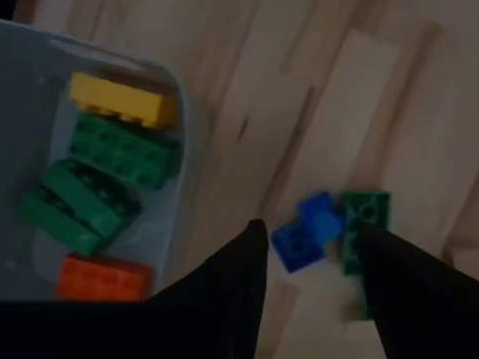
Suppose a tracker confused the two and placed the orange block near (98, 279) at the blue block near (299, 250)'s location. In the image, is its error toward the left or right?
(A) left
(B) right
Answer:
(B)
If you walked around to the far side and faced the camera, would the blue block near (299, 250) be on your right or left relative to the orange block near (98, 279)?
(A) left
(B) right
Answer:
(A)
If a vertical line through the gripper splits the frame and I delete the piece lacking the green brick near (122, 149), is it the left or right piece that gets deleted?
(A) left
(B) right
Answer:
(B)
